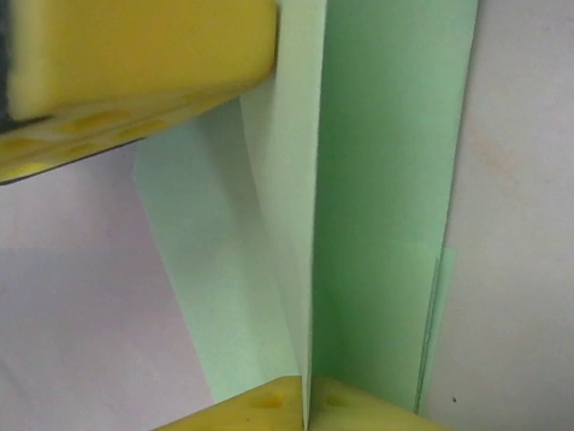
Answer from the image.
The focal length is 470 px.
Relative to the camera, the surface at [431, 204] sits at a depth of 8 cm.
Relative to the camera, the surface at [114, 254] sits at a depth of 16 cm.
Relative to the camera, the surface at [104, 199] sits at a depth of 16 cm.
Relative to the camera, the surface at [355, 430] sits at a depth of 7 cm.
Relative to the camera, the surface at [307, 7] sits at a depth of 8 cm.
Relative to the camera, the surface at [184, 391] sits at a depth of 13 cm.
